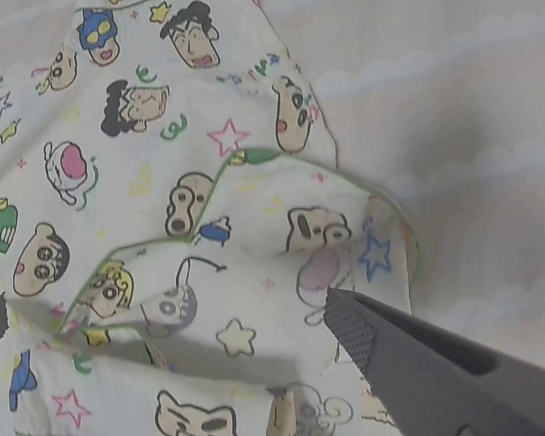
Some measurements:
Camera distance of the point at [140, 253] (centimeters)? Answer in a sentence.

The point at [140, 253] sits 18.6 cm from the camera.

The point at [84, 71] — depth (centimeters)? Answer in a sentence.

The point at [84, 71] has a depth from the camera of 21.9 cm.

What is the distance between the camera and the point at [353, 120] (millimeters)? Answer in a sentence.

Along the camera's viewing axis, the point at [353, 120] is 223 mm out.

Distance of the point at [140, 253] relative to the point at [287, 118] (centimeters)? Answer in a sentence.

In the real scene, the point at [287, 118] and the point at [140, 253] are separated by 12.1 cm, point to point.

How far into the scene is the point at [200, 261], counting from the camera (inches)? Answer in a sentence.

The point at [200, 261] is at a depth of 7.9 in.

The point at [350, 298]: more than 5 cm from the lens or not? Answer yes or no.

Yes

